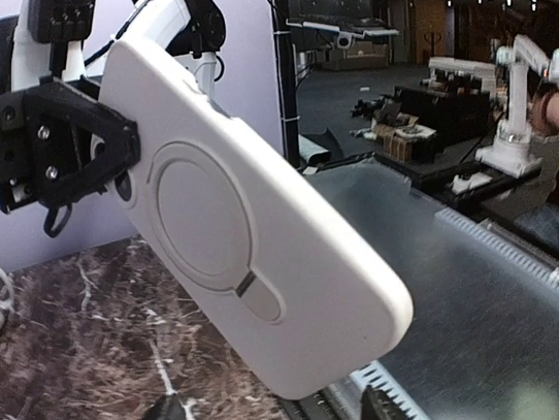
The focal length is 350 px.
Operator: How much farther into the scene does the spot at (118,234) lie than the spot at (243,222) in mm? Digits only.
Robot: 648
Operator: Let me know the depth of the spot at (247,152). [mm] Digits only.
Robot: 98
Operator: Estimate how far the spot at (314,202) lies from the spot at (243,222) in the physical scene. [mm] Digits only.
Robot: 23
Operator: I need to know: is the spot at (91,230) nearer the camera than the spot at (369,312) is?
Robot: No
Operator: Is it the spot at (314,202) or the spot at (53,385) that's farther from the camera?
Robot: spot at (53,385)
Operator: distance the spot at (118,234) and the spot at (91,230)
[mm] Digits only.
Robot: 64
